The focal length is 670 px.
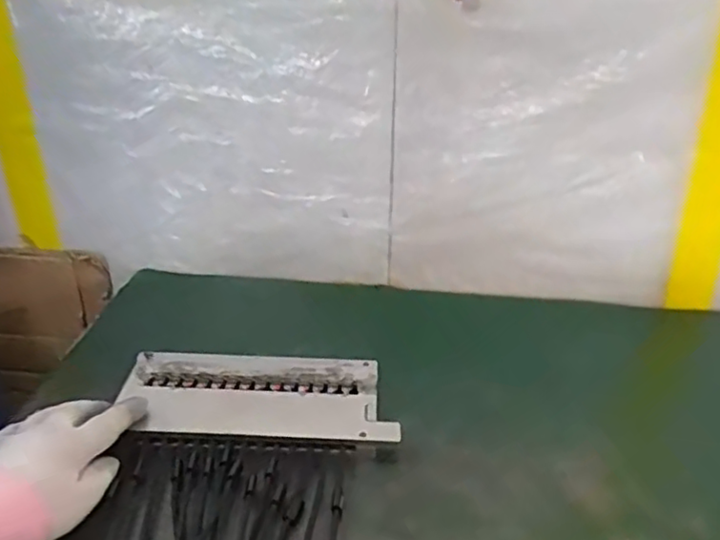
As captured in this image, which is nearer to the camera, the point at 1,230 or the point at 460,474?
the point at 460,474

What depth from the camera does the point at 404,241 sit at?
2.253ft

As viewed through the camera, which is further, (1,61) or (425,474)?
(1,61)

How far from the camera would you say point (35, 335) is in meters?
0.755

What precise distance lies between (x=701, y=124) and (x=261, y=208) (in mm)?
417

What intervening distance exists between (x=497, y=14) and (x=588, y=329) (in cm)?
29.6

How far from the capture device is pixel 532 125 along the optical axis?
60.8 cm

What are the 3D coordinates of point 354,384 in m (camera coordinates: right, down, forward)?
(-0.005, 0.094, 0.546)

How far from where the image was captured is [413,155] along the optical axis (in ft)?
2.082

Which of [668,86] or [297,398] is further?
[668,86]

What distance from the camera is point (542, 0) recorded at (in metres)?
0.571

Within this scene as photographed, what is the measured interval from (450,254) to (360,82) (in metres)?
0.188

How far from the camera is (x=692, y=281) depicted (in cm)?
69.2

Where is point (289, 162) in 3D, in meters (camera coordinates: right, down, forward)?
(-0.068, -0.103, 0.654)

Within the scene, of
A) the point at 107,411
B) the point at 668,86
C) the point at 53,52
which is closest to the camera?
the point at 107,411

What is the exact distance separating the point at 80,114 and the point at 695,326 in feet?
2.077

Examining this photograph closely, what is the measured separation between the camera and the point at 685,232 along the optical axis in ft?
2.188

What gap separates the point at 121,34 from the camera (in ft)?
1.951

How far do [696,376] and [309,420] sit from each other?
0.398 meters

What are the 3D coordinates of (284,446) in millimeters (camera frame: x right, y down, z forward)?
(-55, 129, 485)

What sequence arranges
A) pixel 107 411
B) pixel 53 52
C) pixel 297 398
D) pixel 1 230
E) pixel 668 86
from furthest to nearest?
pixel 1 230 → pixel 53 52 → pixel 668 86 → pixel 297 398 → pixel 107 411

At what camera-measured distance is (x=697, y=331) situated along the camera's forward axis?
25.67 inches

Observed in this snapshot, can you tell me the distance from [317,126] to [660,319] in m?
0.377
